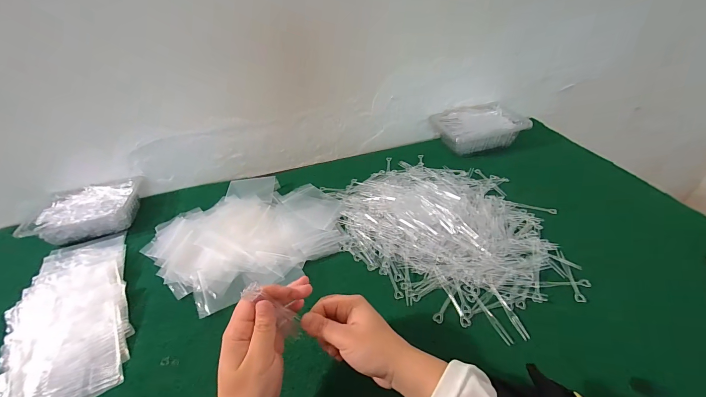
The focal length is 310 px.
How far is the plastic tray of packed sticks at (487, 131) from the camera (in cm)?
68.8
